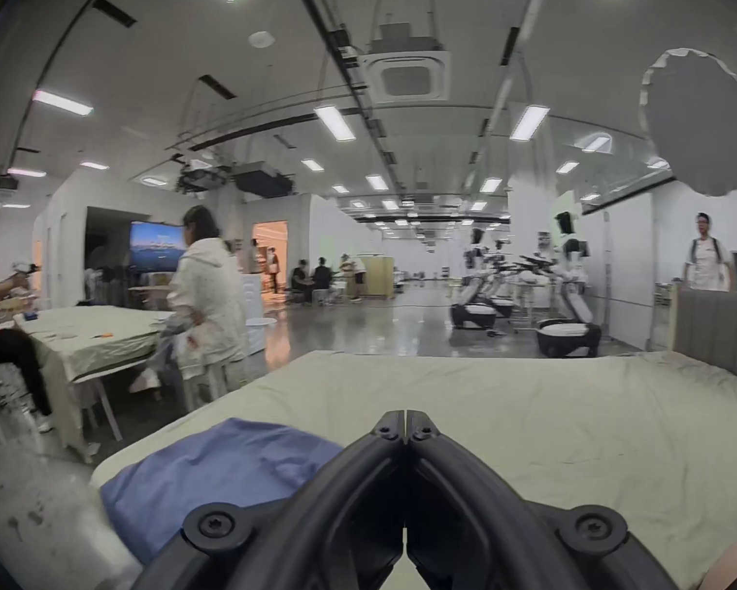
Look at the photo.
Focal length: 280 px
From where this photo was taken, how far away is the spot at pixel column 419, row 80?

9.0 ft

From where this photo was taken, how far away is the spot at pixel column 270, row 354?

9.8 ft

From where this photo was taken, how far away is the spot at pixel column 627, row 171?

19.0 ft

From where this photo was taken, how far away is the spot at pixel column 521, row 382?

2.8 ft

